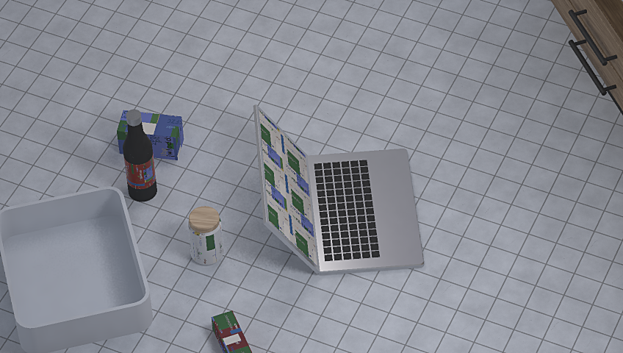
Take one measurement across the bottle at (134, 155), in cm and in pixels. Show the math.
Actual span ≈ 5.8 cm
Endpoints: (124, 157), (153, 153)
Span in the image = √((153 − 124)² + (157 − 153)²) = 29 px
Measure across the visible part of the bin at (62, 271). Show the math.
Actual span ≈ 28.2 cm
Endpoints: (7, 284), (140, 255)
Span in the image = √((140 − 7)² + (284 − 255)²) = 136 px
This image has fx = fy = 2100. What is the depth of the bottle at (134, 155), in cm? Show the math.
Distance from the camera = focal length × actual span / span in the image = 2100 × 5.8 / 29 = 420.0 cm
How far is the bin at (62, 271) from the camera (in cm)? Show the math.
Distance from the camera = focal length × actual span / span in the image = 2100 × 28.2 / 136 = 435.4 cm
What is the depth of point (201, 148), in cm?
443.7
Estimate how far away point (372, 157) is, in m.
4.39
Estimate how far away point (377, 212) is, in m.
4.29
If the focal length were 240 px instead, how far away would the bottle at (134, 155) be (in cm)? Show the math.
Distance from the camera = focal length × actual span / span in the image = 240 × 5.8 / 29 = 48.0 cm
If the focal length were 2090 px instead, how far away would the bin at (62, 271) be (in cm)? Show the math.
Distance from the camera = focal length × actual span / span in the image = 2090 × 28.2 / 136 = 433.4 cm
